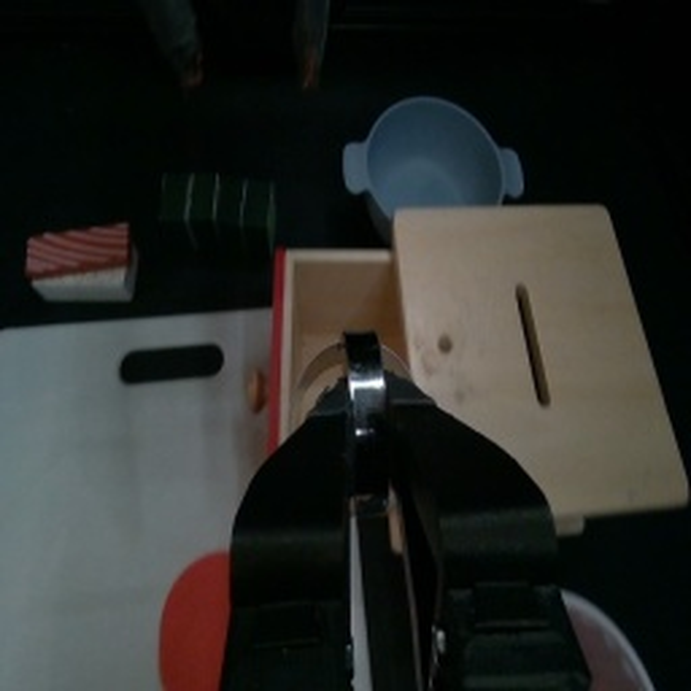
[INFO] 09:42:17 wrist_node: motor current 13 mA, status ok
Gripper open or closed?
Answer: The gripper looks closed or nearly closed.
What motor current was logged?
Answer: The logged motor current was 13 mA.
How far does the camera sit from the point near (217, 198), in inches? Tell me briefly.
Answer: 13.2 in, roughly.
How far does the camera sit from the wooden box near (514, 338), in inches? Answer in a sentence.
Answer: That's 9.2 in.
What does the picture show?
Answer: A black gripper reaches over a wooden box with an open drawer, with a white board, a blue-grey bowl and small striped blocks around it on a dark surface.
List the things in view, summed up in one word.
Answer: Kitchenware
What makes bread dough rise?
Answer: Gas from yeast
